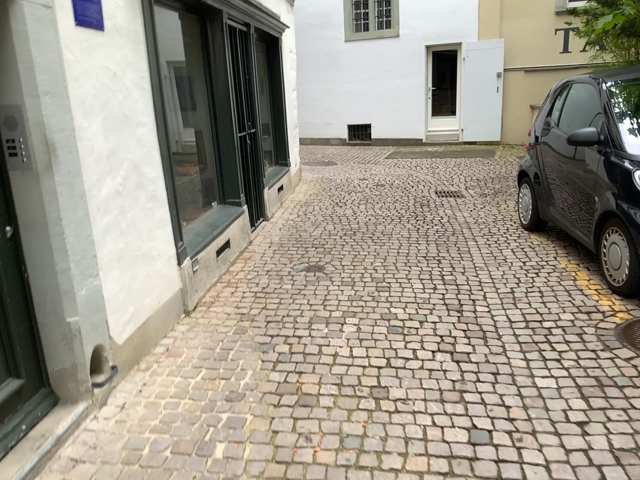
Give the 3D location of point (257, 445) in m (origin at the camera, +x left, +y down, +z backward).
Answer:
(0.25, 0.91, -2.35)

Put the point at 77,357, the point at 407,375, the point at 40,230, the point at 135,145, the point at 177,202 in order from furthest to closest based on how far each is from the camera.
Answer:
1. the point at 177,202
2. the point at 135,145
3. the point at 407,375
4. the point at 77,357
5. the point at 40,230

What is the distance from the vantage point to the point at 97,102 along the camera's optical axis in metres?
2.69

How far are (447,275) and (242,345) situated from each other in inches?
77.0

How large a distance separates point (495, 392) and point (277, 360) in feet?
3.95

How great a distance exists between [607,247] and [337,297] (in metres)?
1.99

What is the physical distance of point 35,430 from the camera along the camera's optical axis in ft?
7.79

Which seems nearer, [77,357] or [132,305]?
[77,357]

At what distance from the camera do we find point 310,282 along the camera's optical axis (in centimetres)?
435

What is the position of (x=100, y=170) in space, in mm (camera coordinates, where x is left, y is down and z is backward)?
(1091, -357, -2699)

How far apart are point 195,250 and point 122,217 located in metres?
1.14

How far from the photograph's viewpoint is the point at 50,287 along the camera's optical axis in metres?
2.39

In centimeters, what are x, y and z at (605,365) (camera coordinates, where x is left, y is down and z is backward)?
(-157, 68, -287)

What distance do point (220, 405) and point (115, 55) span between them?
76.2 inches

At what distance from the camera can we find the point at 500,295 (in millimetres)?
3934

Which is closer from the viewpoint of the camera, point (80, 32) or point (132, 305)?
point (80, 32)

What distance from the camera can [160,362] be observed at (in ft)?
10.2

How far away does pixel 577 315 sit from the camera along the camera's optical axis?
11.5 feet

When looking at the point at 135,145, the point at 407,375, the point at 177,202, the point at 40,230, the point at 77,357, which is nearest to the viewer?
the point at 40,230

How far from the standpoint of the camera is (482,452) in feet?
7.39

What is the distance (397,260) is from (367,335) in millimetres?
1600

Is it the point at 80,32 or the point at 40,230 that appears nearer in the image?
the point at 40,230

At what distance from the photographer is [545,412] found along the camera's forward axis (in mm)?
2506
